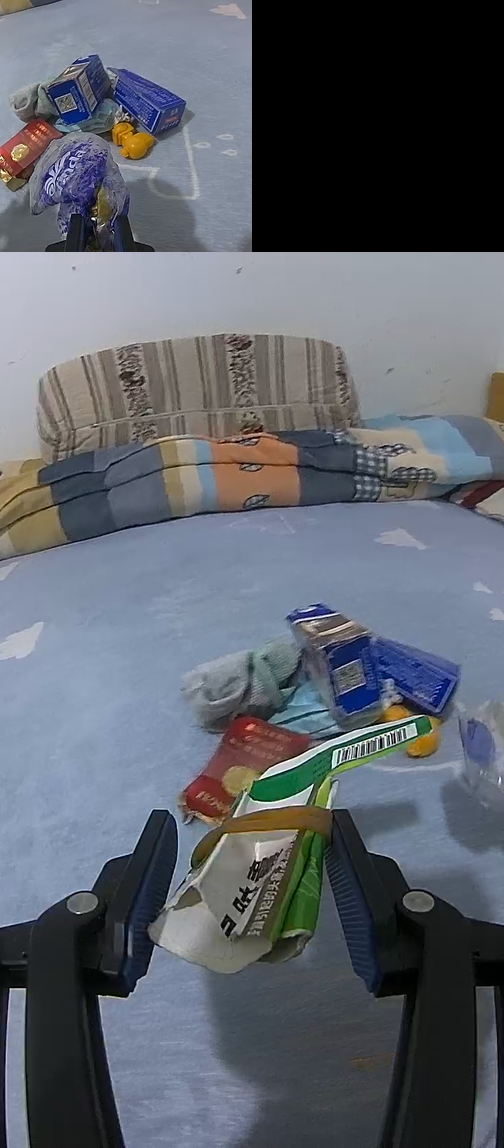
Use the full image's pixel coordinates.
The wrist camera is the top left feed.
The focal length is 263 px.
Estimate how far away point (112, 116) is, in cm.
28.2
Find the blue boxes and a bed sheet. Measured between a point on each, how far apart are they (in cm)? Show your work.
Blue boxes: pixel (149, 106), depth ≈ 26.0 cm
Bed sheet: pixel (249, 123), depth ≈ 27.1 cm
Gap in the image plane ≈ 12.8 cm
Depth gap = 27.1 − 26.0 = 1.1 cm
Straight-line distance = √(gap in the image plane² + depth gap²) = √(12.8² + 1.1²) = 12.8 cm
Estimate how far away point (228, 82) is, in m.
0.33
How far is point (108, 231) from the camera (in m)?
0.12
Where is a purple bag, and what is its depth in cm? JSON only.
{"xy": [77, 176], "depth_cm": 12.7}
